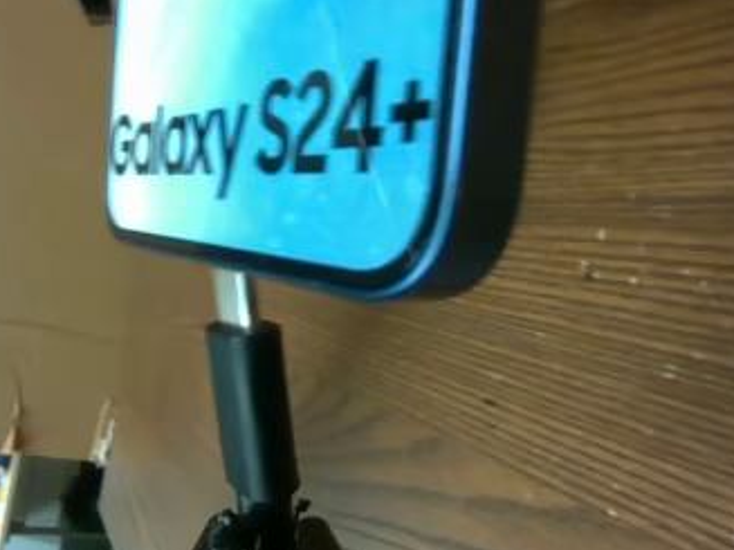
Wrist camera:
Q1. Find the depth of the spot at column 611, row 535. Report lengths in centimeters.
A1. Maybe 19.9 cm.

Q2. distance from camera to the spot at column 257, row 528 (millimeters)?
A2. Depth: 83 mm.

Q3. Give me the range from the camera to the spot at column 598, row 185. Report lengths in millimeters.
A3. Estimated at 227 mm.

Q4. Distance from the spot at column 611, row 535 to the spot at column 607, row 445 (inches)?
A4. They're about 0.9 in apart.

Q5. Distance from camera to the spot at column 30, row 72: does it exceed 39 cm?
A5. Yep.

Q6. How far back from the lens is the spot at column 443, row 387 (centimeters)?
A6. Approximately 27.7 cm.

